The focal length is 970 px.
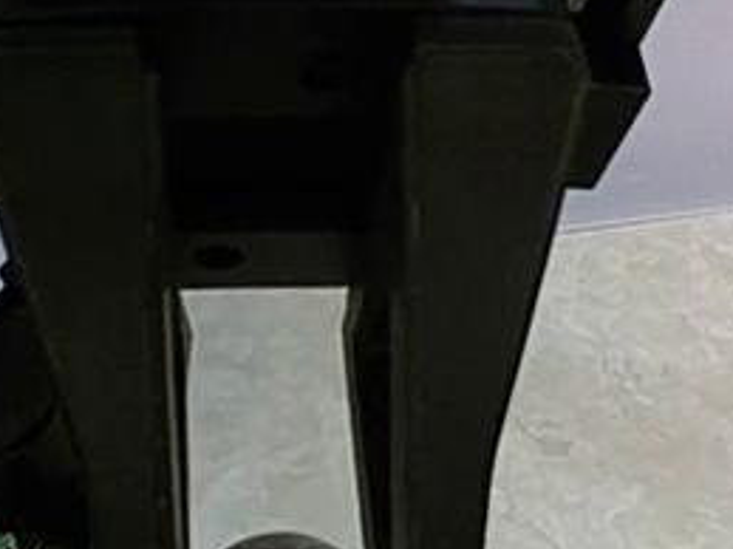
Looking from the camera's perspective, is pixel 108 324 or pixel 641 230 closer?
pixel 108 324

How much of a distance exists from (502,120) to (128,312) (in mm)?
42

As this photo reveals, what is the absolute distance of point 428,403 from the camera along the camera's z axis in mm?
95

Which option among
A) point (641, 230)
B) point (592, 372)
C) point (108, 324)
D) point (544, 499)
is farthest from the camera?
point (641, 230)

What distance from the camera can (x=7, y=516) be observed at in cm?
45.0

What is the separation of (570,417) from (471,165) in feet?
1.516

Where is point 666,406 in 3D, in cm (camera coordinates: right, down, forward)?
(17.5, 7.4, 54.0)

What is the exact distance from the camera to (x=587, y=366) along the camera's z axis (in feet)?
1.861

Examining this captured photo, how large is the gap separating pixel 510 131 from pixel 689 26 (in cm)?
58.9

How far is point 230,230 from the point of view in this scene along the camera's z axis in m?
0.136

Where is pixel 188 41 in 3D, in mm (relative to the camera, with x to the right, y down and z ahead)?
(-19, -25, 101)

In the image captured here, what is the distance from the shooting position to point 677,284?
61.7cm

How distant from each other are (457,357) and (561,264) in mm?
558

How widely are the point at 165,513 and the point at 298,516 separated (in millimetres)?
421

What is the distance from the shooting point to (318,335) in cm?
60.3

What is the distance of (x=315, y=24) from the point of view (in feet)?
0.330

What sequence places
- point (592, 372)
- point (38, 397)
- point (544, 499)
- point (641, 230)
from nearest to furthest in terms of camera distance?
point (38, 397) → point (544, 499) → point (592, 372) → point (641, 230)

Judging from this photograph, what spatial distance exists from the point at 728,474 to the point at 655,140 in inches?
10.90

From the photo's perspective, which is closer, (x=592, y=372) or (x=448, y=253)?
(x=448, y=253)

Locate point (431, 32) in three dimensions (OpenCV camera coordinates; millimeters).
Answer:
(7, -25, 99)

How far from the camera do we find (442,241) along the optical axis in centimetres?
9.6

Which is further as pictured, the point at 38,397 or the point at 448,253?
the point at 38,397

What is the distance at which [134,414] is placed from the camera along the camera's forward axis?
9.0cm
